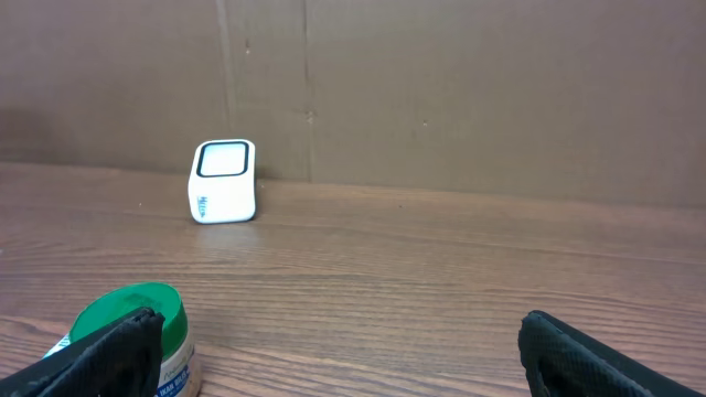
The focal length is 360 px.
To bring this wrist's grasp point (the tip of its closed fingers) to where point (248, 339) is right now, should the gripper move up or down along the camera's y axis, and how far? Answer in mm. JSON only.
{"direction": "down", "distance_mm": 95}

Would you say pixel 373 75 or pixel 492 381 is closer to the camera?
pixel 492 381

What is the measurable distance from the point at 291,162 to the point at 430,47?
303mm

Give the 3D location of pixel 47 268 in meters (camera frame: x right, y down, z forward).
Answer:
(-0.357, 0.084, 0.418)

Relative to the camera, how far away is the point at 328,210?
0.558 m

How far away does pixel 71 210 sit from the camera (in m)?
0.552

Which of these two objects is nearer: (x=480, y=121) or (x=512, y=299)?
(x=512, y=299)

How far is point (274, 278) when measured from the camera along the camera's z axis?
40.6cm

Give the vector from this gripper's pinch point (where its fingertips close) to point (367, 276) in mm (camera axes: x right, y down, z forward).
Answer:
(21, 56, 317)

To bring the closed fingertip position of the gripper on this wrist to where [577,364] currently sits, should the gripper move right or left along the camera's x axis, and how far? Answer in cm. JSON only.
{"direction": "right", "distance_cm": 4.7}

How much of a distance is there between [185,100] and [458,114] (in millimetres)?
475

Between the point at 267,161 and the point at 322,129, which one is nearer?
the point at 322,129

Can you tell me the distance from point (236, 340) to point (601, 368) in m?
0.315

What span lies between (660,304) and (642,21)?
0.373m

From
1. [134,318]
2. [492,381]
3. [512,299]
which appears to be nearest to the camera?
[134,318]

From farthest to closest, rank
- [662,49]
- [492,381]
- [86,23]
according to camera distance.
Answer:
1. [86,23]
2. [662,49]
3. [492,381]

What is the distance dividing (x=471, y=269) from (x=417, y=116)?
0.271 metres

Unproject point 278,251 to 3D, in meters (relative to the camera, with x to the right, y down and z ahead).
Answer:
(-0.091, 0.070, 0.455)

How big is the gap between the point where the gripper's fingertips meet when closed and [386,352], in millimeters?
245

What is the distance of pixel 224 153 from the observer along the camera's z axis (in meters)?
0.544

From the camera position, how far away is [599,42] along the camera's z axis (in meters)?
0.496

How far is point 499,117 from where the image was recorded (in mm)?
561

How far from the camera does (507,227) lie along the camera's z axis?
1.679 ft

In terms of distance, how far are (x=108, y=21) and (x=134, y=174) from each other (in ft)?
0.887

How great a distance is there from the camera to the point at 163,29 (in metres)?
0.594

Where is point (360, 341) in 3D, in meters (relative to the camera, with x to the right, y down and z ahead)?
(0.009, 0.132, 0.326)

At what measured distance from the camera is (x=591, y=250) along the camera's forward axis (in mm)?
460
